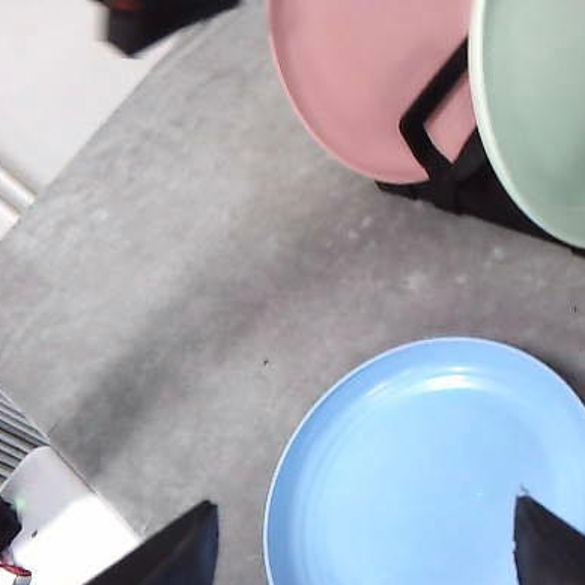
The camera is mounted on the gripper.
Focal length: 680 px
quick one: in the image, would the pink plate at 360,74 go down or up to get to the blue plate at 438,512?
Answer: down
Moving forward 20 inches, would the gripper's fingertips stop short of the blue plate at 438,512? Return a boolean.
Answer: False
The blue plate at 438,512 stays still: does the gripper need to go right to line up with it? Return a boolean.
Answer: True
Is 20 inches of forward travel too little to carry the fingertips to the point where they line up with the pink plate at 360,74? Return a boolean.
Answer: False
